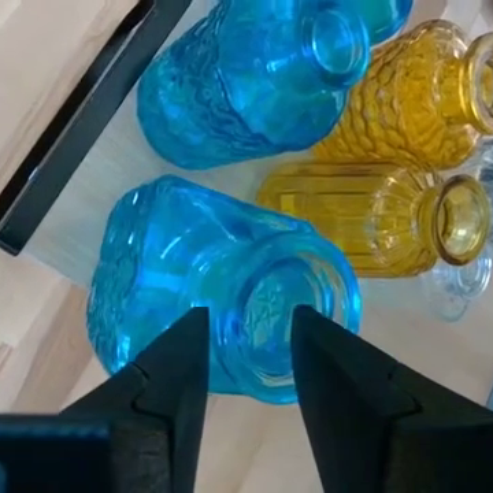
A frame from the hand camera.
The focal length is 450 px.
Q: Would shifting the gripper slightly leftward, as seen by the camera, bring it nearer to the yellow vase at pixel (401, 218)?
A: No.
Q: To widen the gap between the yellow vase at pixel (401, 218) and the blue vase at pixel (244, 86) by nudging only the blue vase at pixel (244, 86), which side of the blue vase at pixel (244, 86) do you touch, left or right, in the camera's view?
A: Right.
